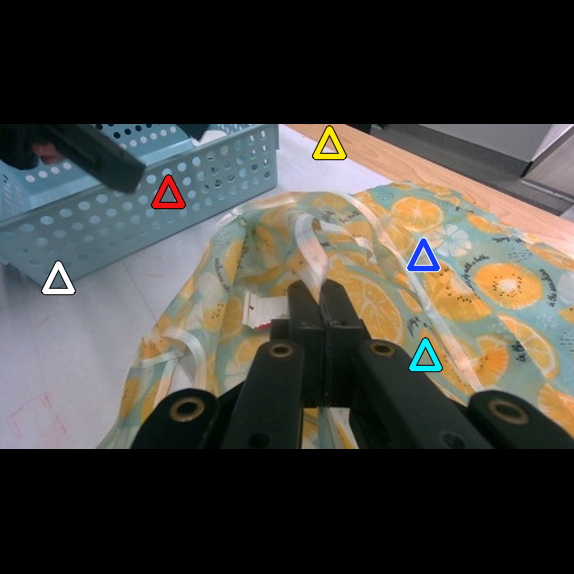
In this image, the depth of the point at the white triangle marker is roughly 27.7 centimeters.
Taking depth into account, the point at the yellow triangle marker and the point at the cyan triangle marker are 36.6 centimeters apart.
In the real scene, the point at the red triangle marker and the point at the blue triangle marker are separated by 24.6 centimeters, point to point.
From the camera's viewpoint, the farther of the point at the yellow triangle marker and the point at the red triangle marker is the point at the yellow triangle marker.
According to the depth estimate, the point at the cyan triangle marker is 21.0 centimeters from the camera.
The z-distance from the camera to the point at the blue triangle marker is 26.9 centimeters.
